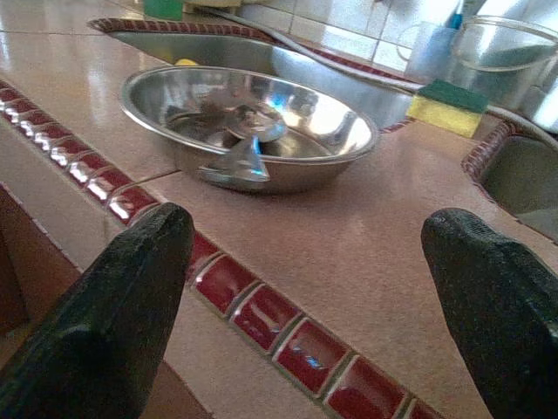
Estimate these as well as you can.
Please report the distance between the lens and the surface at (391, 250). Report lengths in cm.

roughly 15.9 cm

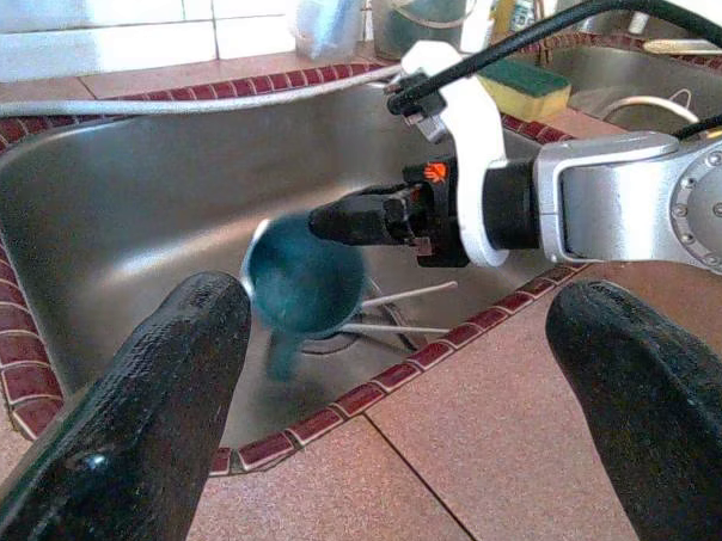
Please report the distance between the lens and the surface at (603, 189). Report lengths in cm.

roughly 20.4 cm

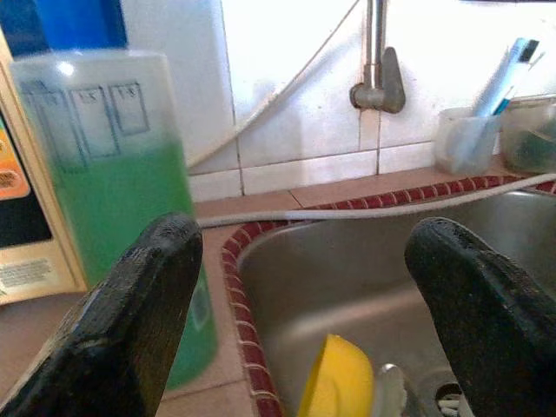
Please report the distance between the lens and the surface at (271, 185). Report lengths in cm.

roughly 43.8 cm

